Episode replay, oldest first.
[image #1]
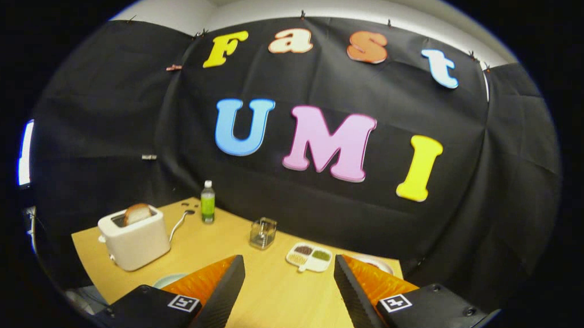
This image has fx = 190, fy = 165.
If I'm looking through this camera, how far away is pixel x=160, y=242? around 43.0 cm
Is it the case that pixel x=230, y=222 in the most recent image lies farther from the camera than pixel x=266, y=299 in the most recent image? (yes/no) yes
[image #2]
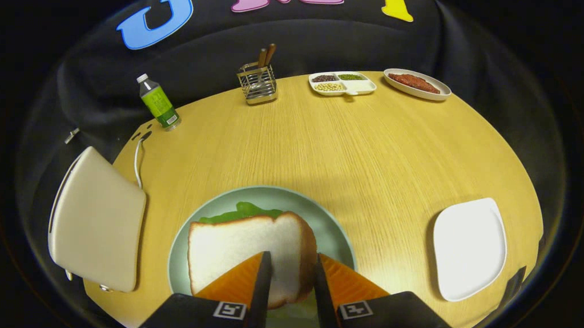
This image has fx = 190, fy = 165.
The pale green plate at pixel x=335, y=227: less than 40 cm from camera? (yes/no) yes
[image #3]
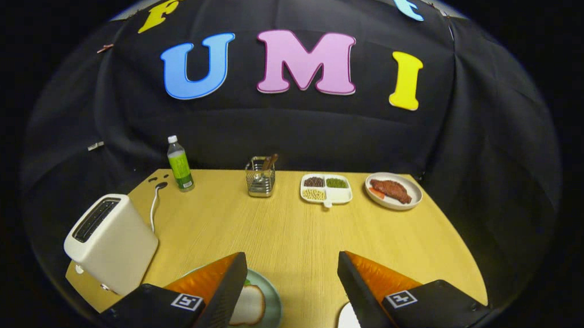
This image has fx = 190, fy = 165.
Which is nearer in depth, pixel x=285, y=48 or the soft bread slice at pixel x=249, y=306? the soft bread slice at pixel x=249, y=306
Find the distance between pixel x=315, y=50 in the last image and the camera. around 54.6 cm
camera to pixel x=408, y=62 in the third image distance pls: around 53.3 cm
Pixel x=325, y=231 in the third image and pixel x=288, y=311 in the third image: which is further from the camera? pixel x=325, y=231 in the third image
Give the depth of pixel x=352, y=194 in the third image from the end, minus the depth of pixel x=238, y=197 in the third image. 18.6 cm
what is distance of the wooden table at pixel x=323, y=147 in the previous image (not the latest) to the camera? around 29.0 cm
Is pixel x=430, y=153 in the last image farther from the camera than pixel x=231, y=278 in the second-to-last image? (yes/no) yes
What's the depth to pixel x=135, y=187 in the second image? around 24.2 cm
